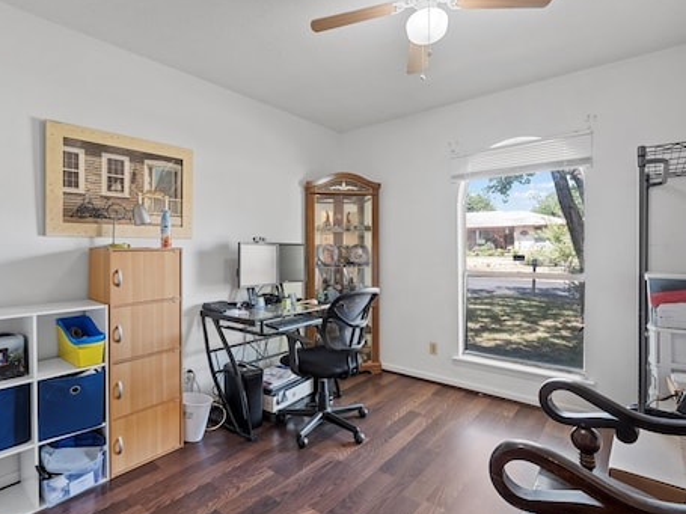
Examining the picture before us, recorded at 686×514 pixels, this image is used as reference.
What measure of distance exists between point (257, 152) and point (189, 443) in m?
2.31

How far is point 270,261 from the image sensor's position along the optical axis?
3132 mm

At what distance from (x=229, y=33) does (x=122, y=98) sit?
0.84m

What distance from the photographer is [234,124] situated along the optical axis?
3.05 m

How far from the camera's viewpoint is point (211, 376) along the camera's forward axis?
112 inches

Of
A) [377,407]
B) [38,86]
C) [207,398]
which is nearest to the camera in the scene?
[38,86]

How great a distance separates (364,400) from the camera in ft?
10.1

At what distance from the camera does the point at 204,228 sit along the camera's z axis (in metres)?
2.85

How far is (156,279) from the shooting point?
7.19 ft

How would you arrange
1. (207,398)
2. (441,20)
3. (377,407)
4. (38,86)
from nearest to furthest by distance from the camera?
(441,20)
(38,86)
(207,398)
(377,407)

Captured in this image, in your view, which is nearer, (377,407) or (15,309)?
(15,309)

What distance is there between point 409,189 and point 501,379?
6.07 feet

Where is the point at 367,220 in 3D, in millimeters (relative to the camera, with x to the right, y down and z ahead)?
(236, -376, 3856)

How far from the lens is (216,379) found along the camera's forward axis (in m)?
2.72

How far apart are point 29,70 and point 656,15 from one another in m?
3.48

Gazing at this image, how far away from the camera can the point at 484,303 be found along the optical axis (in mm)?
3408

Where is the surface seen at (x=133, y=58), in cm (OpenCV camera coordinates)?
(-141, -133, 240)

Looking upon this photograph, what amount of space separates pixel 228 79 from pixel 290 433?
2.64 m

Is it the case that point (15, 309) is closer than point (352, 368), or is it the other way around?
point (15, 309)

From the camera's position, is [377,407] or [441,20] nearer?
[441,20]

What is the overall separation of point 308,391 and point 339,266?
4.50 ft

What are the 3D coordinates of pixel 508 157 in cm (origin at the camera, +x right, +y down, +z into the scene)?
(133, -80, 307)

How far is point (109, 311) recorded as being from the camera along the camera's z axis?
1998 millimetres
